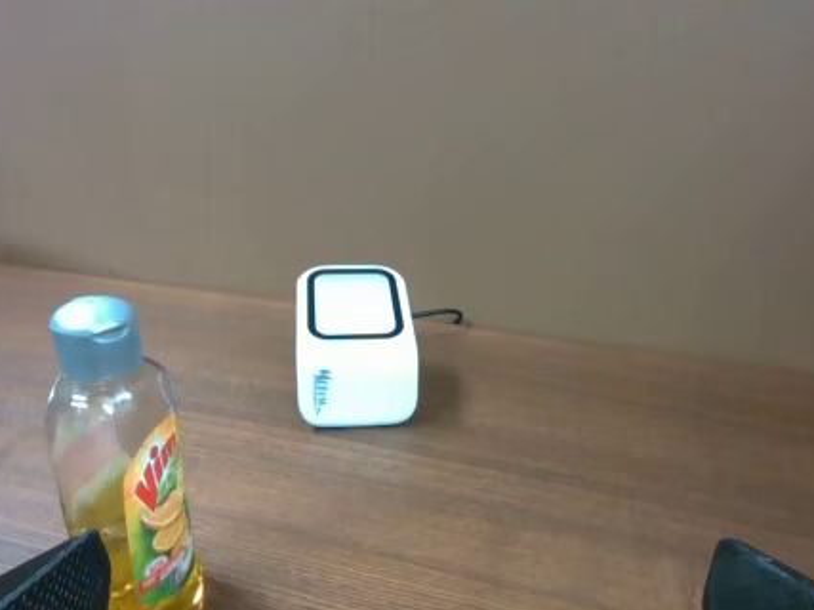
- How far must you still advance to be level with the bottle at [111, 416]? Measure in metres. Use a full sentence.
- The remaining forward travel before the fingers are even with the bottle at [111, 416] is 0.137 metres.
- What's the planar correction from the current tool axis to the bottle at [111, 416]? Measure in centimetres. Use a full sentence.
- The sideways and vertical offset from the gripper's axis to the bottle at [111, 416] is 11.8 centimetres left and 5.7 centimetres down.
